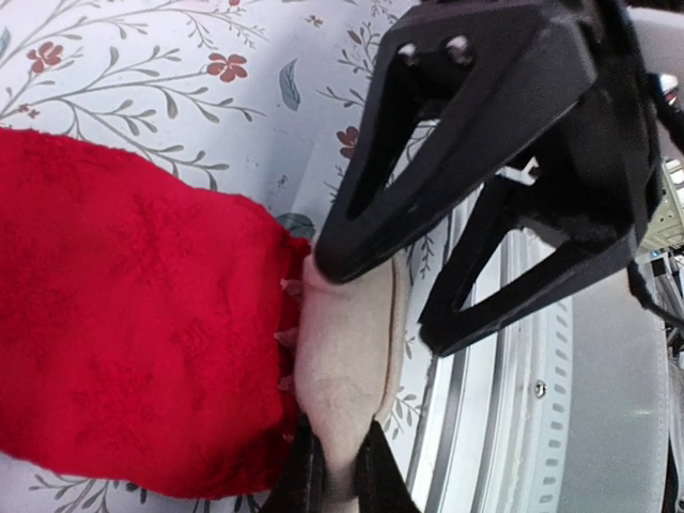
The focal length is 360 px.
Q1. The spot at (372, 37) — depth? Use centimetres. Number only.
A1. 19.0

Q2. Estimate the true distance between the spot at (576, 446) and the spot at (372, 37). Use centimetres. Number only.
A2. 28.7

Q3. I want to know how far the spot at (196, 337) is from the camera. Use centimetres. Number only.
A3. 8.2

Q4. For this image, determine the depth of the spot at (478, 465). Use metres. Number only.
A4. 0.134

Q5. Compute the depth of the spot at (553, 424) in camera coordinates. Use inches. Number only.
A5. 6.7

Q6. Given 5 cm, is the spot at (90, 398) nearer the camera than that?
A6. no

